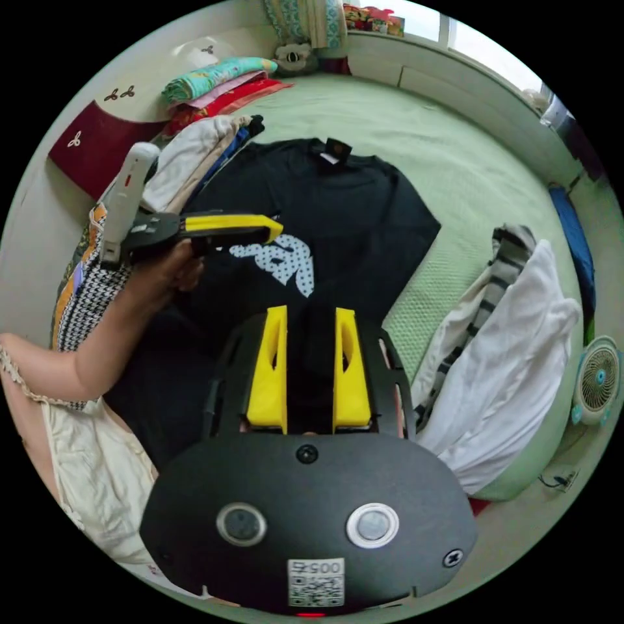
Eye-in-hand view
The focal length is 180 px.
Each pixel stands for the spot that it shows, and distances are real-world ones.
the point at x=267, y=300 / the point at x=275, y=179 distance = 11.3 inches
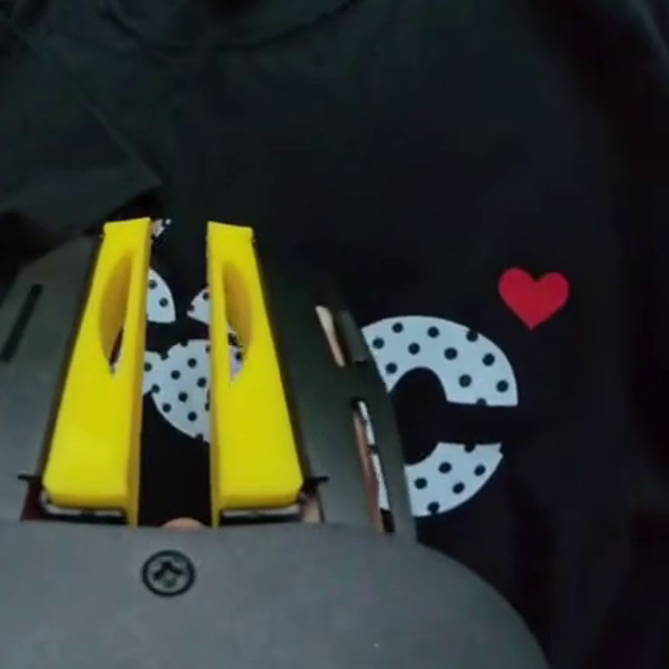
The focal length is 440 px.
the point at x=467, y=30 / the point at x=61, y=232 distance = 10.2 inches
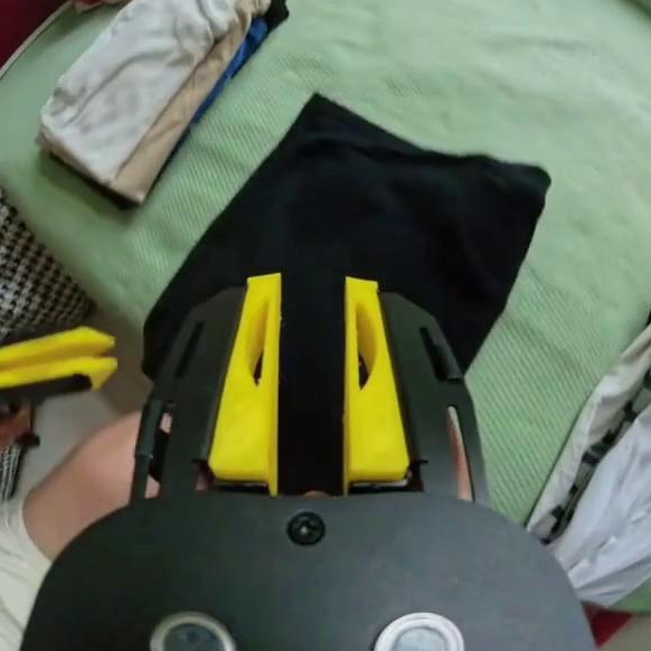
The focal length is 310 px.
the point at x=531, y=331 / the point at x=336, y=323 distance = 8.5 inches
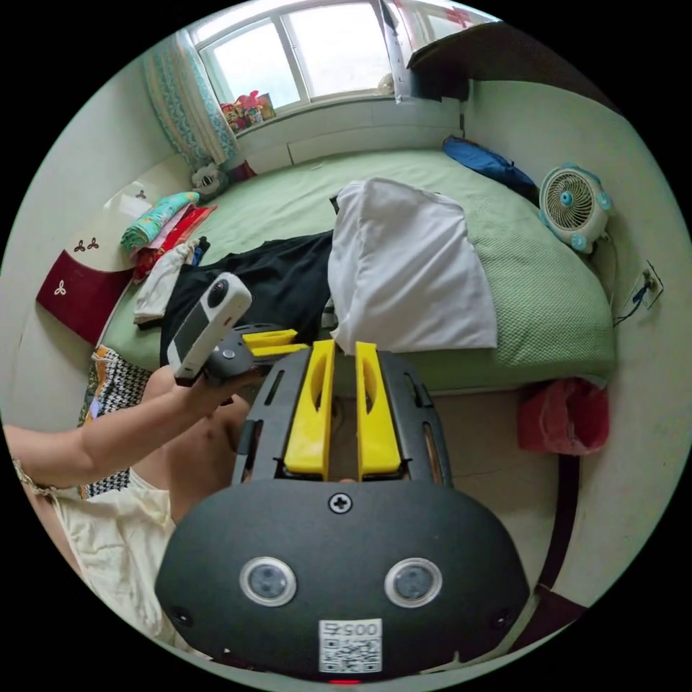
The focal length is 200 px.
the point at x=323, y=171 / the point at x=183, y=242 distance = 40.0 inches
